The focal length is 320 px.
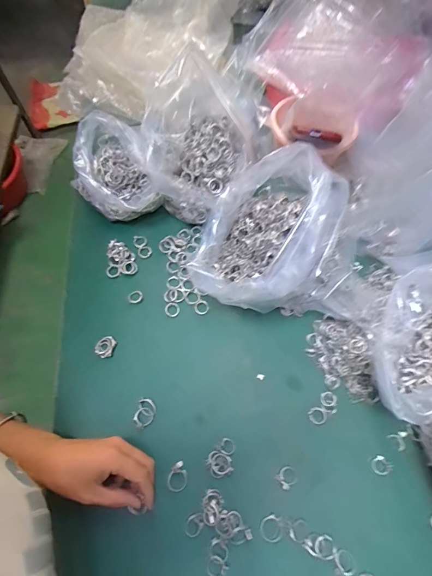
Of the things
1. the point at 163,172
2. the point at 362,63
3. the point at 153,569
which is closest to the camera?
the point at 153,569

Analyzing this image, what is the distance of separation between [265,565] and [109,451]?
20.3cm

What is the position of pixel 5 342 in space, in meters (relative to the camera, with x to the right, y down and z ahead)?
(-0.810, 0.209, 1.229)

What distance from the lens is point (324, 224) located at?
1.102ft

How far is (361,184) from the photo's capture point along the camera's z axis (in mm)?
535

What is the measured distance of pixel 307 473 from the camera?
0.379 meters

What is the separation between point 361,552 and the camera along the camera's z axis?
0.345 meters

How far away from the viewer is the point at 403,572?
33.8cm

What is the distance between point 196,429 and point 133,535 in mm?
123

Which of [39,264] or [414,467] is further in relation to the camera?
[39,264]

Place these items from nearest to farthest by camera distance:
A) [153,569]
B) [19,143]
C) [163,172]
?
1. [153,569]
2. [163,172]
3. [19,143]

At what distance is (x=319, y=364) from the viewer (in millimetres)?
436

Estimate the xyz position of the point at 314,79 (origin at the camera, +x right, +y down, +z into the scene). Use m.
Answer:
(0.164, -0.347, 0.534)

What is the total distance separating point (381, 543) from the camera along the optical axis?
0.349 m

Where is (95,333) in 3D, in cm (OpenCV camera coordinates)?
(-16.8, 6.3, 44.5)

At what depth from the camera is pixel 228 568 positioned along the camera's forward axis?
334 millimetres

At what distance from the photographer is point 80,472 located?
31.8cm

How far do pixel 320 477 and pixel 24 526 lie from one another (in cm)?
30.4

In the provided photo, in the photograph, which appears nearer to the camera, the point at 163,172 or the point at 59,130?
the point at 163,172

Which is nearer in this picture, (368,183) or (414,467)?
(414,467)

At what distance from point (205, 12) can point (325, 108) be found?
46.7 cm

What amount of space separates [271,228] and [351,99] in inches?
12.84

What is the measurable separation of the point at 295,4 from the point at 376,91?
0.687 ft
